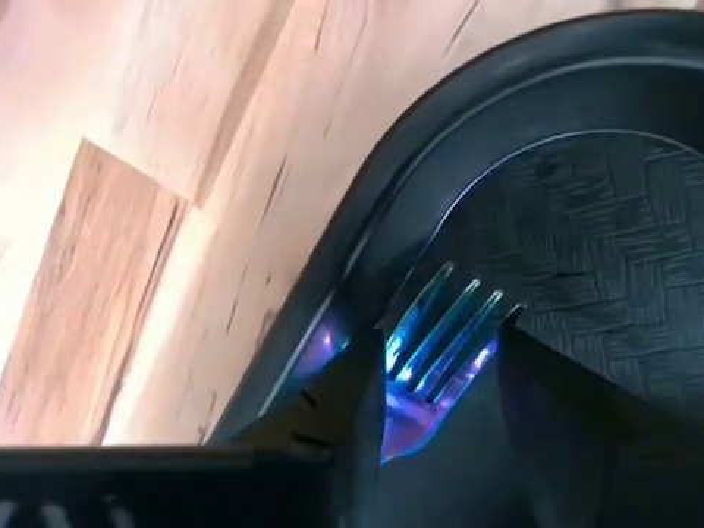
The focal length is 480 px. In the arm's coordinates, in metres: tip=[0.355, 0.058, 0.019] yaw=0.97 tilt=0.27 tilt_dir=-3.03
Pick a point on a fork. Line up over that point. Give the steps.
Fork: at (429, 352)
Where the gripper would land: (454, 321)
Error right in the picture ~ -0.007 m
Error up in the picture ~ -0.010 m
Picture right, in the arm's axes = (cos(yaw), sin(yaw)) = (cos(0.97), sin(0.97)) = (0.565, 0.825)
Picture up, in the arm's axes = (-sin(yaw), cos(yaw)) = (-0.825, 0.565)
Move = error right * picture right + error up * picture up = -0.007 * (0.565, 0.825) + (-0.010) * (-0.825, 0.565) = (0.004, -0.011) m
Target = tip + move = (0.355, 0.058) + (0.004, -0.011) = (0.359, 0.047) m
Distance to move = sqrt(0.004**2 + (-0.011)**2) = 0.012 m
Already lined up (within 0.02 m)? 0.012 < 0.02, so yes
